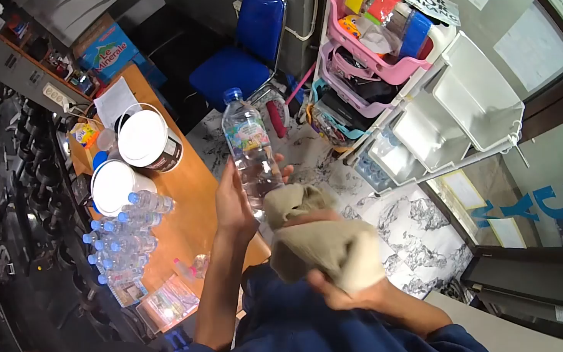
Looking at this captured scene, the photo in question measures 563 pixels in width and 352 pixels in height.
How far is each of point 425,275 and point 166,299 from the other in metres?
1.854

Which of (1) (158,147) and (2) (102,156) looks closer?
(1) (158,147)

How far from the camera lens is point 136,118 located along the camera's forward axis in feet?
2.250

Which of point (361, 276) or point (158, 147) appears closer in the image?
point (361, 276)

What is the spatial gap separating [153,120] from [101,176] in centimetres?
29.9

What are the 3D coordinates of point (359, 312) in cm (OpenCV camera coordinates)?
(13.8, 23.6, 34.8)

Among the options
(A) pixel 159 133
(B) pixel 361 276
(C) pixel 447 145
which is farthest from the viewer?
(C) pixel 447 145

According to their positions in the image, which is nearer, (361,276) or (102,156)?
(361,276)

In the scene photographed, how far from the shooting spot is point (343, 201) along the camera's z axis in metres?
1.654

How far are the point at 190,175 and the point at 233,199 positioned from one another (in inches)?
22.01

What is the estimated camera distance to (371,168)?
4.862 feet

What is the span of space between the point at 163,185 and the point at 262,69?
3.103ft

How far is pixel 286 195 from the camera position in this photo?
0.290 m

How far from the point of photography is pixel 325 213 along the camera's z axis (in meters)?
0.249

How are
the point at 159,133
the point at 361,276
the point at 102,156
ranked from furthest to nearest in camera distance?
the point at 102,156
the point at 159,133
the point at 361,276

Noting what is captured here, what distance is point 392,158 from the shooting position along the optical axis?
1.301 meters

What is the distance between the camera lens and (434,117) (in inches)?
48.25

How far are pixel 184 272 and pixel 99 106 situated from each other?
3.404 ft

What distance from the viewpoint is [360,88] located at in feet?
3.090

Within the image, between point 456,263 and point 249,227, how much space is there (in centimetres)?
214.0

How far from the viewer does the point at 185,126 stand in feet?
5.704

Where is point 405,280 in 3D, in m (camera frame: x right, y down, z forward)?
(0.982, 0.809, 1.541)

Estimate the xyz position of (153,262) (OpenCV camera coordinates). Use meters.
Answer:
(-0.518, 0.350, 0.819)
